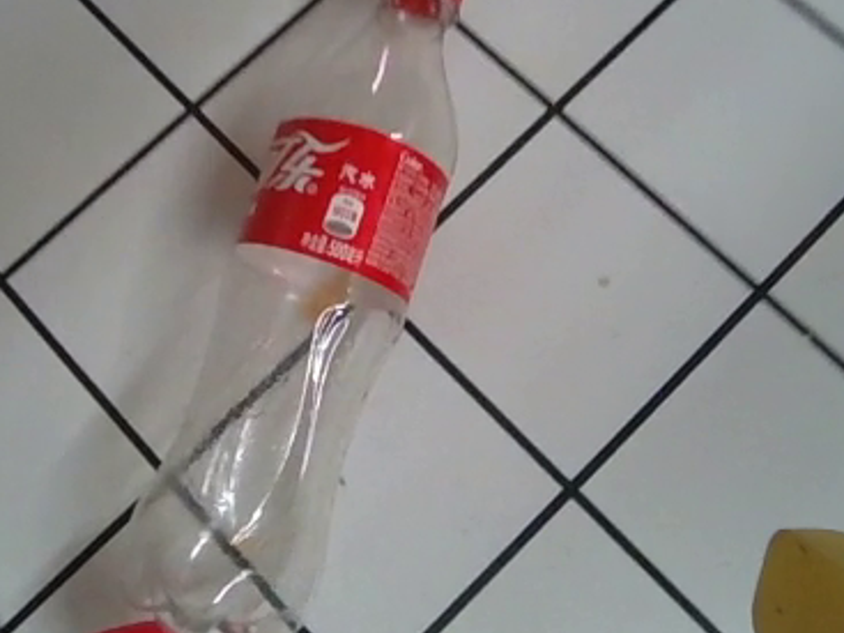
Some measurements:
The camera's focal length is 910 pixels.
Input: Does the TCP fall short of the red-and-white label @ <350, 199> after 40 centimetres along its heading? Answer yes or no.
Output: no
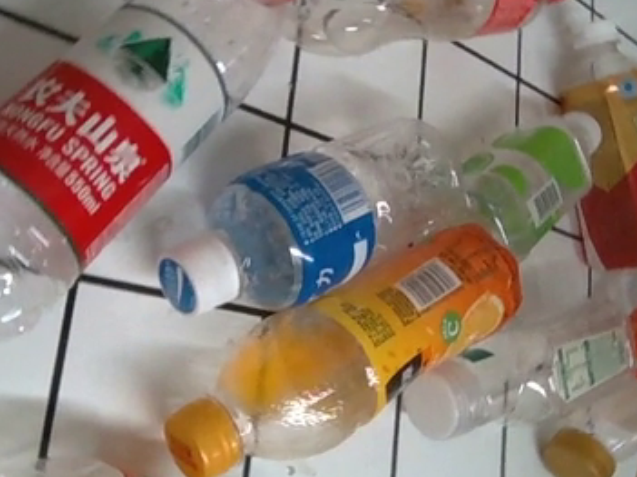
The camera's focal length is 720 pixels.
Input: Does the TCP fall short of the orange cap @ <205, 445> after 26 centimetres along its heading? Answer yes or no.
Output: no
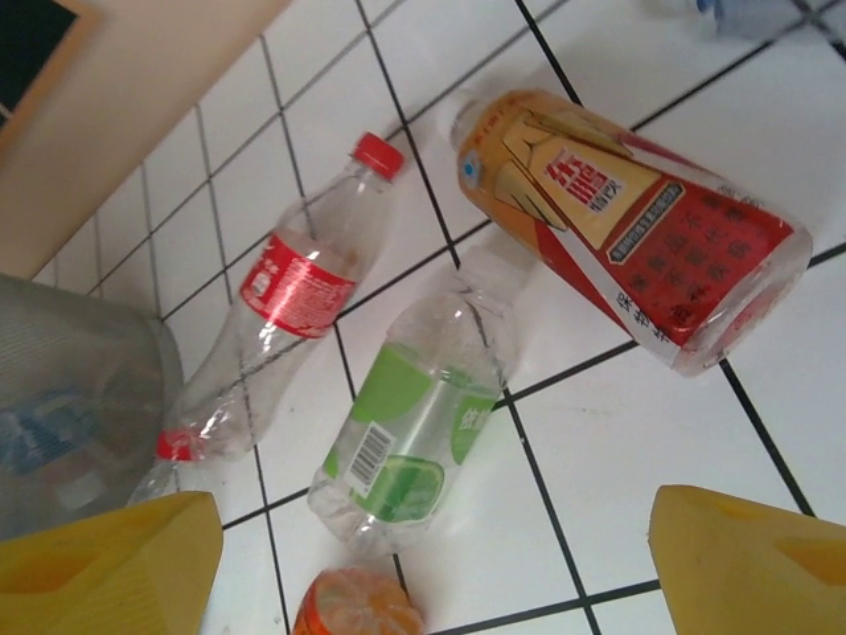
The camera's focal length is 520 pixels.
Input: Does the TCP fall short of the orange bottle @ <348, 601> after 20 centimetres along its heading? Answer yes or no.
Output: no
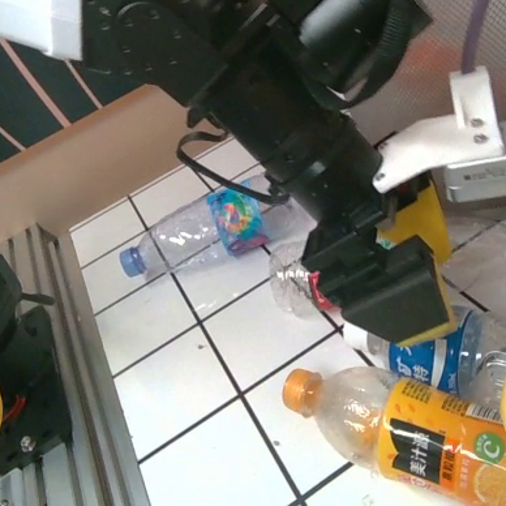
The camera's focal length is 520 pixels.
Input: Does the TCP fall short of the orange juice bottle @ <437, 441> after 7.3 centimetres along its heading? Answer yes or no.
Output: yes
